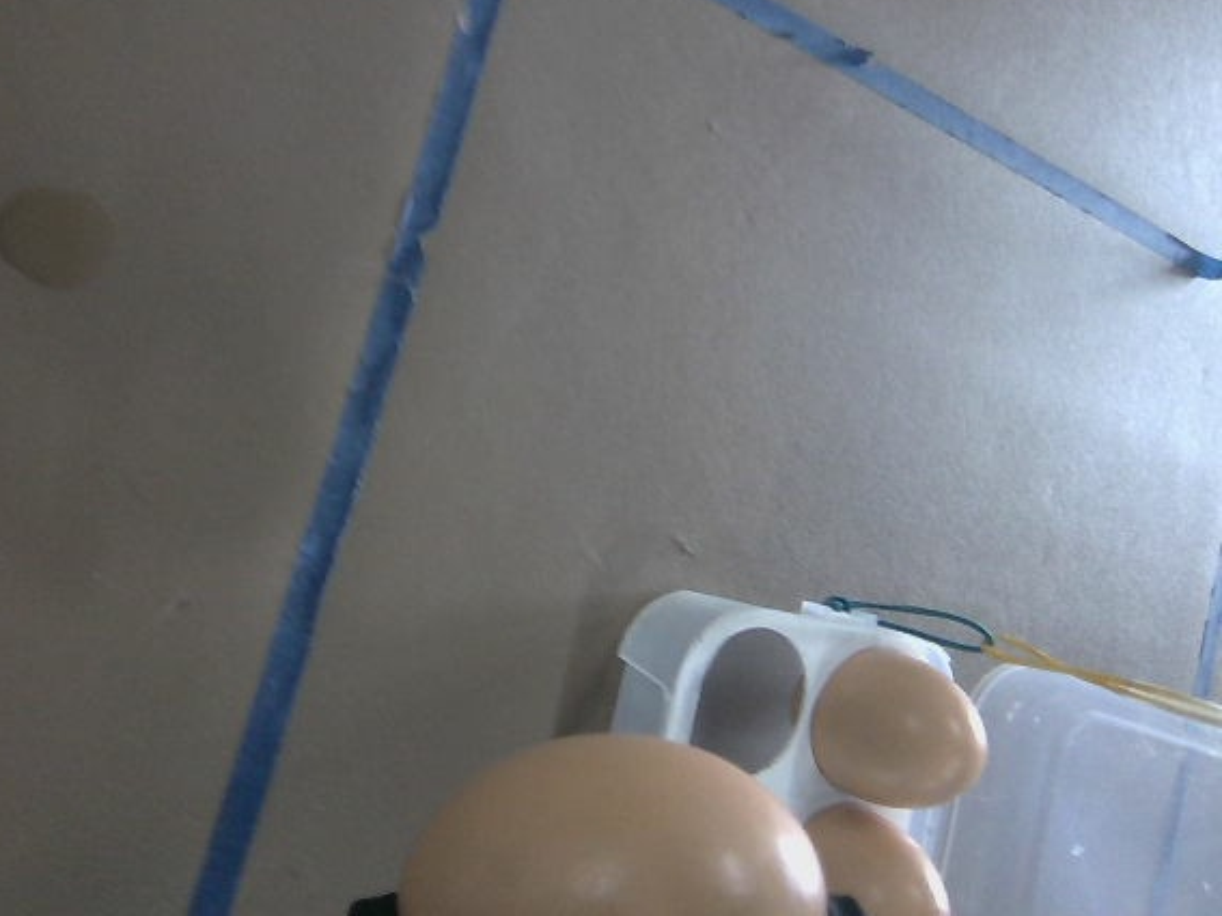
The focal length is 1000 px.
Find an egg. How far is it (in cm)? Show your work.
Location: (602, 824)
Opposite edges: (429, 825), (800, 825)
Apparent size = 800 - 429 = 371 px
Actual size ≈ 5.6 cm
Depth = focal length * actual size / apparent size = 1000 * 5.6 / 371 = 15.1 cm
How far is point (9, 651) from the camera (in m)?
0.218
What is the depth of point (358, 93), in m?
0.251
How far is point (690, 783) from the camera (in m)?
0.145
